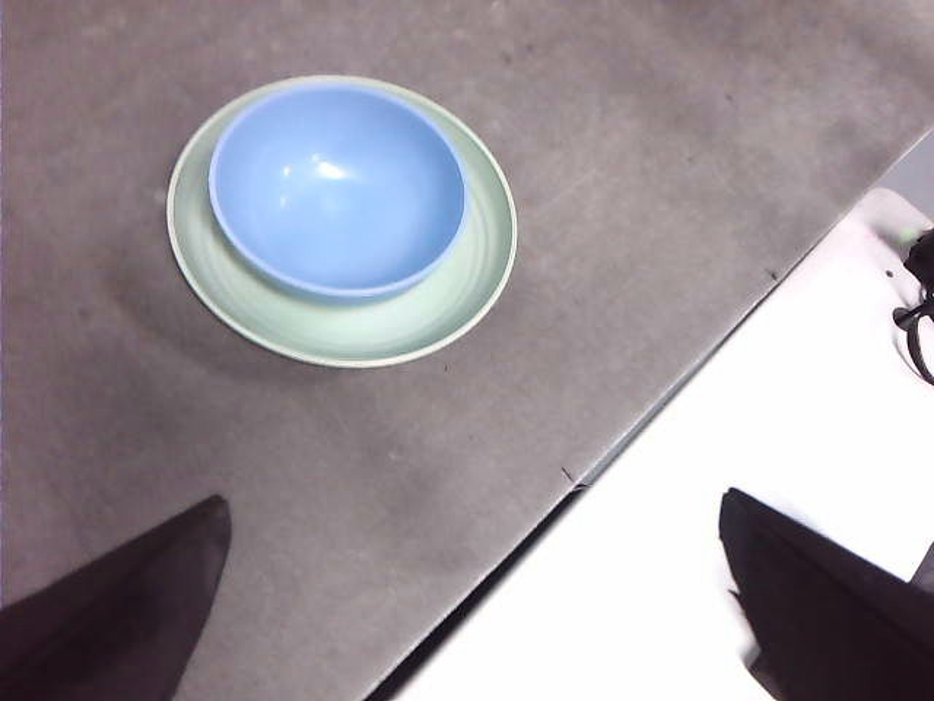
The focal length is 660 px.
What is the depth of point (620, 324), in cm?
42.9
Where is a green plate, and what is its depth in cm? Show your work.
Location: (406, 327)
Endpoints: (168, 221), (515, 221)
Span in pixels = 515 − 168 = 347 px
Physical span ≈ 20.3 cm
Depth = focal length × physical span / span in pixels = 660 × 20.3 / 347 = 38.6 cm
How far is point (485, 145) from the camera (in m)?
0.46
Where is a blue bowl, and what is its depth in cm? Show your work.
Location: (339, 189)
Endpoints: (210, 192), (464, 192)
Span in pixels = 464 − 210 = 254 px
Physical span ≈ 14.5 cm
Depth = focal length × physical span / span in pixels = 660 × 14.5 / 254 = 37.7 cm
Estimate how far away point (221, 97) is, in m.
0.43
